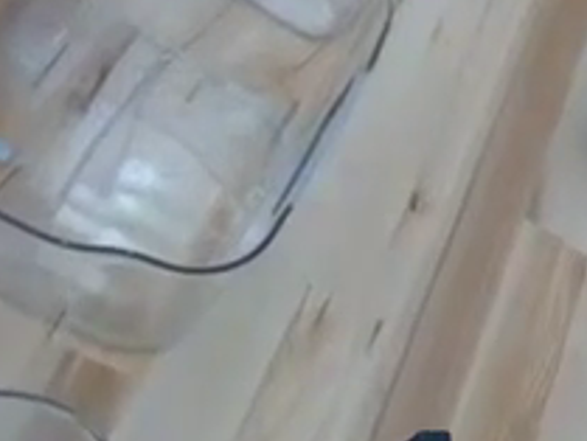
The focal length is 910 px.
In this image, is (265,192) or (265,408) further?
(265,192)

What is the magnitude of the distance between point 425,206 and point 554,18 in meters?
0.184

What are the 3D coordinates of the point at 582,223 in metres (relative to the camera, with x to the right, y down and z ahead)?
(0.164, 0.000, 0.500)

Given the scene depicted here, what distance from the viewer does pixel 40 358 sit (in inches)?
14.99

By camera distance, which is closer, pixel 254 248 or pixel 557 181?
pixel 254 248

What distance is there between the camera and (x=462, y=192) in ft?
1.590

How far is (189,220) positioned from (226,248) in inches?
0.79

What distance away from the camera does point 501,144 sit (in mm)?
510

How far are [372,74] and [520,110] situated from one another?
0.305 feet

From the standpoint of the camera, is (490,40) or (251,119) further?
(490,40)

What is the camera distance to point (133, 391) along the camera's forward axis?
1.261 feet

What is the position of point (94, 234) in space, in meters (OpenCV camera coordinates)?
(-0.082, 0.007, 0.412)

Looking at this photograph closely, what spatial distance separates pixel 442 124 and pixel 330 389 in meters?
0.172

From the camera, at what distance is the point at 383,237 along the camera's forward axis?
1.496ft

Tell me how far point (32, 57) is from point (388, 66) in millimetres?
179

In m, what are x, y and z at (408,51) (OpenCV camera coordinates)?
(0.066, -0.094, 0.520)

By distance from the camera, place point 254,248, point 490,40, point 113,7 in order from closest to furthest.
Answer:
point 254,248 < point 113,7 < point 490,40

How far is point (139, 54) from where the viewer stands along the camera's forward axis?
1.518 feet

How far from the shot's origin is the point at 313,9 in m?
0.511

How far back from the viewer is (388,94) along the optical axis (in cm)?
50.1

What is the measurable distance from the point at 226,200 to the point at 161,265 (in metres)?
0.046

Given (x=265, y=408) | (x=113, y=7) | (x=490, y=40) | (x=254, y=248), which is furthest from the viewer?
(x=490, y=40)

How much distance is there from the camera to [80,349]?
15.24 inches
